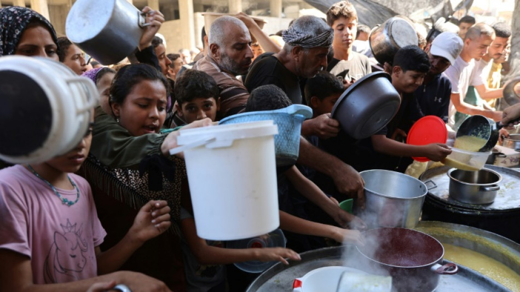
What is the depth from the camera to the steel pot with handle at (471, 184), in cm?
230.9
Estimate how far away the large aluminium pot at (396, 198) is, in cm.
180.9
